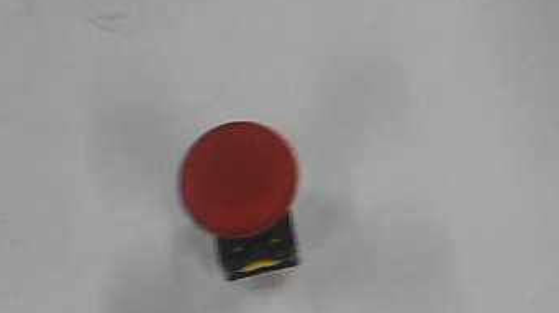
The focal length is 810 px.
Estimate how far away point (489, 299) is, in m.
0.319
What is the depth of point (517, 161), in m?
0.335
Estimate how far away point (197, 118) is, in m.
0.343
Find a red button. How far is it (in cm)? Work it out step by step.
Location: (238, 179)
Opposite edges: (179, 179), (297, 179)
Apparent span = 297 - 179 = 118 px
True span: about 3.7 cm
Depth = focal length * true span / apparent span = 810 * 3.7 / 118 = 25.4 cm
